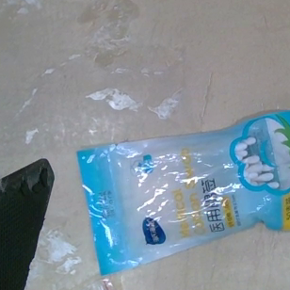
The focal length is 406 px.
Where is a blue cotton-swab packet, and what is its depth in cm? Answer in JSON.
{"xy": [193, 189], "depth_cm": 29.9}
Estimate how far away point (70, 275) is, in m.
0.305
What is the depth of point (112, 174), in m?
0.305
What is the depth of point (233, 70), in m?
0.324
